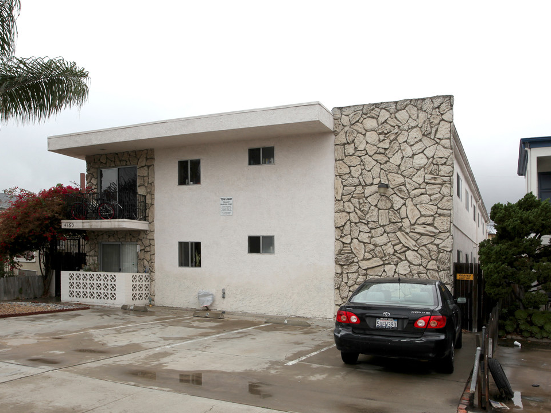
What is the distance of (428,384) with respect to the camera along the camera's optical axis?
719 centimetres

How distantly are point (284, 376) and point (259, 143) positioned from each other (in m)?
8.99

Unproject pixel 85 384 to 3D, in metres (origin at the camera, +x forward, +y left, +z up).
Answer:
(6.87, 2.66, -2.50)

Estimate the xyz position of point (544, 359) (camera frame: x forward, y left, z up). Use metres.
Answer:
(9.06, -4.93, -2.81)

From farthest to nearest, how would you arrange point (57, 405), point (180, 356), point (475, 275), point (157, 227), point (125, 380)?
point (157, 227) > point (475, 275) > point (180, 356) > point (125, 380) > point (57, 405)

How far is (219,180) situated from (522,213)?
8.82m

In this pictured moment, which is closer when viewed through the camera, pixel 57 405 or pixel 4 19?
pixel 57 405

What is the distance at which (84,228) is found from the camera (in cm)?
1674

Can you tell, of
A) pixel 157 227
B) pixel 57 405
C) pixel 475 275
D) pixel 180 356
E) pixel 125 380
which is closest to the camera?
pixel 57 405

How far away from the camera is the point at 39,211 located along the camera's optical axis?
17361mm

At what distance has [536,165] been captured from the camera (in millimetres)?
13848

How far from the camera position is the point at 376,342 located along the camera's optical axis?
24.1 ft

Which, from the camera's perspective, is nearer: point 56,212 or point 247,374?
point 247,374

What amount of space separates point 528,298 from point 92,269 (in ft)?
45.8

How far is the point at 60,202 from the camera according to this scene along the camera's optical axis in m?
18.0

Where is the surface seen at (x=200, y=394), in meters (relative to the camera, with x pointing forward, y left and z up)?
(6.47, 0.99, -2.48)

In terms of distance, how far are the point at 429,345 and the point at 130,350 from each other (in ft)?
18.2

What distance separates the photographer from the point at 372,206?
539 inches

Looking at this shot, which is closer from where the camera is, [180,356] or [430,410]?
[430,410]

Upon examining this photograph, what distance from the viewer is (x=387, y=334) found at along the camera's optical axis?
7343 mm

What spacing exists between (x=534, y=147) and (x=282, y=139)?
710 centimetres

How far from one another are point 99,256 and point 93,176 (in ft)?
9.91

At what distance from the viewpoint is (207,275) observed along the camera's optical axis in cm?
1586
